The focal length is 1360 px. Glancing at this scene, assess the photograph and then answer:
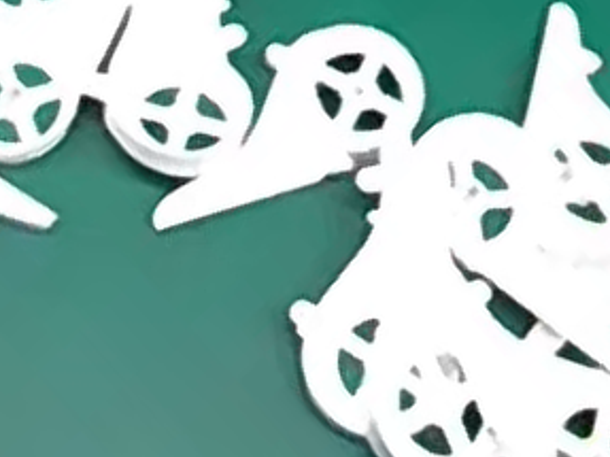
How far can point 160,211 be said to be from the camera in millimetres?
415

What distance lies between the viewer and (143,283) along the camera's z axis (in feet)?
1.36

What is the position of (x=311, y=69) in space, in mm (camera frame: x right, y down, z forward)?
(2, -50, 428)

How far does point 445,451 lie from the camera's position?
0.39m

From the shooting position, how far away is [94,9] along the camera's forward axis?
1.407ft

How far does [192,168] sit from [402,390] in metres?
0.09

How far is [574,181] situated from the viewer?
418 millimetres

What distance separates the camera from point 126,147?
1.369 feet

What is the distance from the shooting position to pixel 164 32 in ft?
1.41

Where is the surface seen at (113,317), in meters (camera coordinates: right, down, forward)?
(-0.058, 0.027, 0.411)

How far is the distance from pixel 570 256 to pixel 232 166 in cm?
10.5

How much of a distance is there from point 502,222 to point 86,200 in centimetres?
13.0

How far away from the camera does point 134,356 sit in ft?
1.34

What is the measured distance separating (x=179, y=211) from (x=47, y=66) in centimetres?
6.5

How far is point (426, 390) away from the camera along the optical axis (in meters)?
0.40

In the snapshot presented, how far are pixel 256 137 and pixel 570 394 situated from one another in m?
0.12

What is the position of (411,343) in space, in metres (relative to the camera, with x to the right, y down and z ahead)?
(0.030, 0.032, 0.399)

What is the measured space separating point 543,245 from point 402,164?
5.0 cm
